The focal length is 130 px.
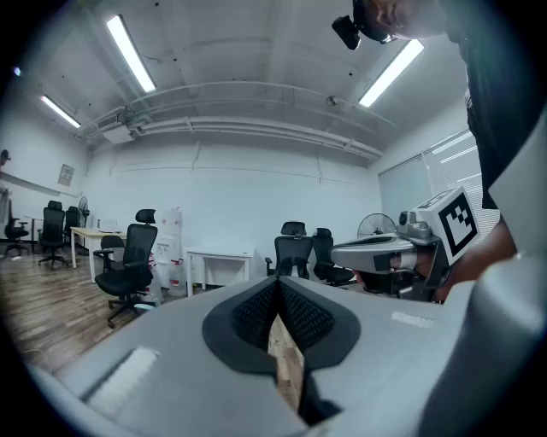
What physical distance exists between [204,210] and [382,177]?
360.0 centimetres

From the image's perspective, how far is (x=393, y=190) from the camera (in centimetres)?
201.9

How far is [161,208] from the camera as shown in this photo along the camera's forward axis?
5.574ft

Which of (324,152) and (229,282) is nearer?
(229,282)

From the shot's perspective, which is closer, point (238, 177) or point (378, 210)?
point (238, 177)

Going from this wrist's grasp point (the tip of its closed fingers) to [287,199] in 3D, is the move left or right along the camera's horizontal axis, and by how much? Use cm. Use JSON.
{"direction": "right", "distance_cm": 21.4}

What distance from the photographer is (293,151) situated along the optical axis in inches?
93.81

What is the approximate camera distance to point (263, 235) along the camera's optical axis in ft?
6.928

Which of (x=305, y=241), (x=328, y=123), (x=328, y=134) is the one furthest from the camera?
(x=328, y=123)

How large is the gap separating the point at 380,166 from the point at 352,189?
892 millimetres

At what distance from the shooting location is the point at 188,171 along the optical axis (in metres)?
2.021

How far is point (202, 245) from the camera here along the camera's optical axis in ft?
6.360

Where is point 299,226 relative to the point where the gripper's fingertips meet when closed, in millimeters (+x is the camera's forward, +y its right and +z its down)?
(1505, 304, 66)

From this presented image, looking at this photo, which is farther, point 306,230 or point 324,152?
point 324,152

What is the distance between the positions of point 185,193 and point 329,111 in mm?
3082

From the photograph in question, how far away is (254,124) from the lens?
5.866 feet

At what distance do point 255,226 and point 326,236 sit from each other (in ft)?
4.140

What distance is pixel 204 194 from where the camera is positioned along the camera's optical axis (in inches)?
79.90

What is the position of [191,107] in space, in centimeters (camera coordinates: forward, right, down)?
(189.8, -170.7, -225.5)

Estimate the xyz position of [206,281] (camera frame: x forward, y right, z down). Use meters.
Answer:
(1.878, -1.142, 1.072)

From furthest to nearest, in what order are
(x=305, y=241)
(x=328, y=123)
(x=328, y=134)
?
(x=328, y=123)
(x=328, y=134)
(x=305, y=241)

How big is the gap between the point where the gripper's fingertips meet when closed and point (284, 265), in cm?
157.6

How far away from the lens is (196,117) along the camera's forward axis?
1.557m

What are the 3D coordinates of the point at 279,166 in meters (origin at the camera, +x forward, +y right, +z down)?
(2.290, 0.092, -0.933)

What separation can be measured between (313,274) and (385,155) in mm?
2861

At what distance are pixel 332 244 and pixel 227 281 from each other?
1.914 meters

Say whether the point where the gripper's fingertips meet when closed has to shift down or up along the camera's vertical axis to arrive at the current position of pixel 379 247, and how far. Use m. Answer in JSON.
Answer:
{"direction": "up", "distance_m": 0.019}
